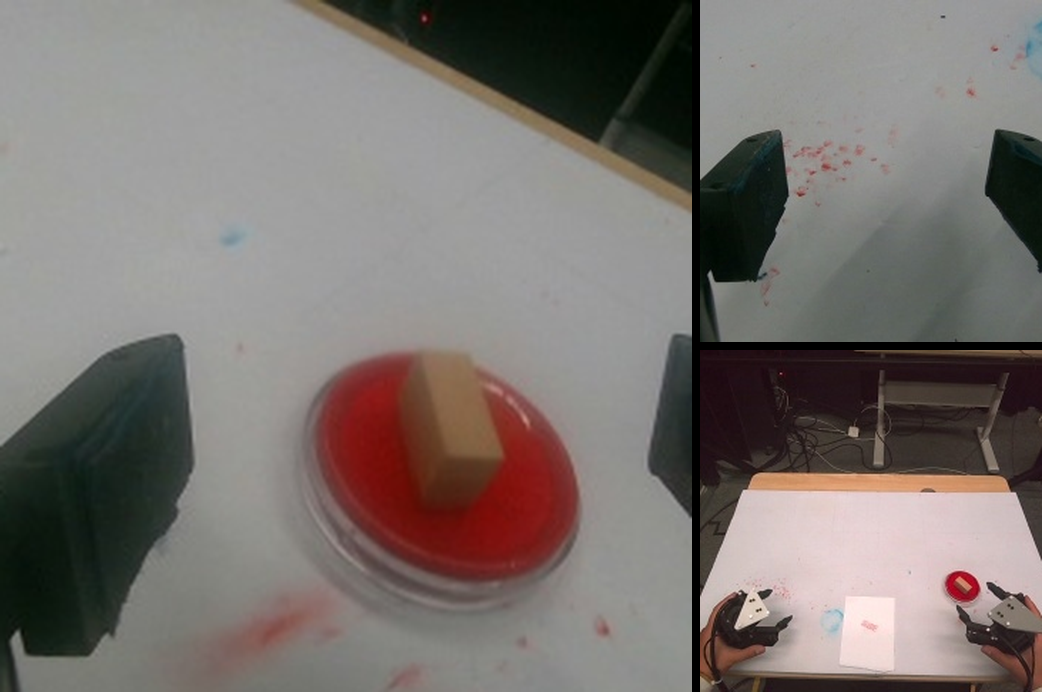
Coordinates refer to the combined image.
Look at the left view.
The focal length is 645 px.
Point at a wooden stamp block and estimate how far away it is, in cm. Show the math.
Location: (450, 430)
Edge pixels: (425, 354), (469, 501)
Size in pixels = sqrt((469 - 425)**2 + (501 - 354)**2) = 153 px
Real size ~ 3.9 cm
Distance from the camera = focal length * real size / size in pixels = 645 * 3.9 / 153 = 16.4 cm
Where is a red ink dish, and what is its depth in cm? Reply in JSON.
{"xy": [527, 507], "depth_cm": 17.1}
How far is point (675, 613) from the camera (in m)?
0.179
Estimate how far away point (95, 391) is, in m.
0.076
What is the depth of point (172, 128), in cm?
29.2
